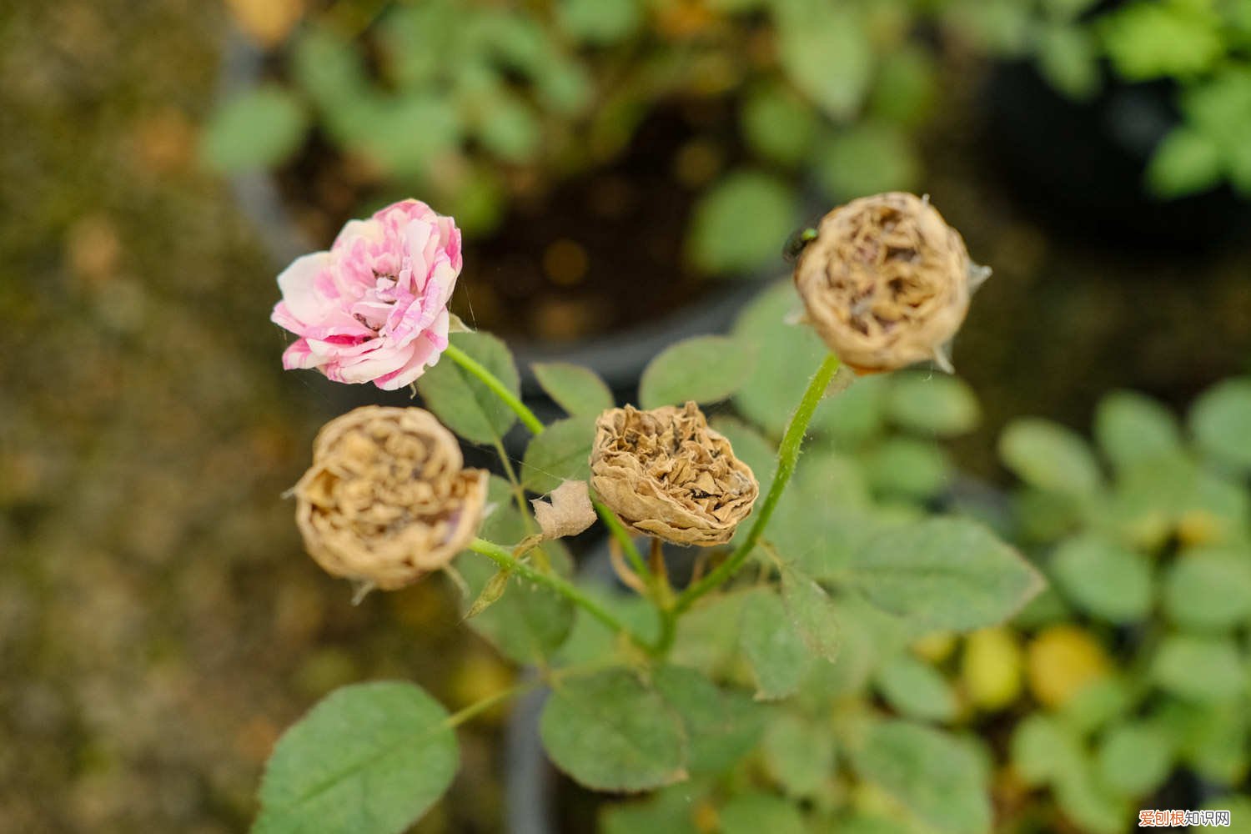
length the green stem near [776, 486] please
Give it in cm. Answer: 6.3
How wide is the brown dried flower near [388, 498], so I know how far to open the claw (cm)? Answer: 3.6
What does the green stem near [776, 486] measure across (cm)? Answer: 0.3
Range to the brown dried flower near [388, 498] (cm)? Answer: 29.0
